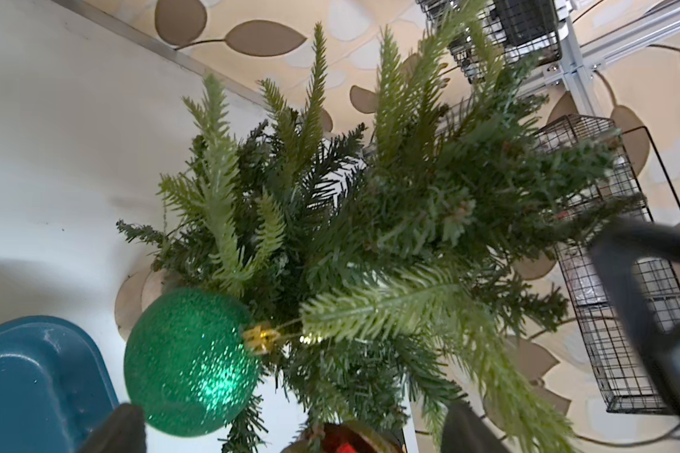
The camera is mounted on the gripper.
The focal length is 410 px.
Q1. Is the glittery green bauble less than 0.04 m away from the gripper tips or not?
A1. No.

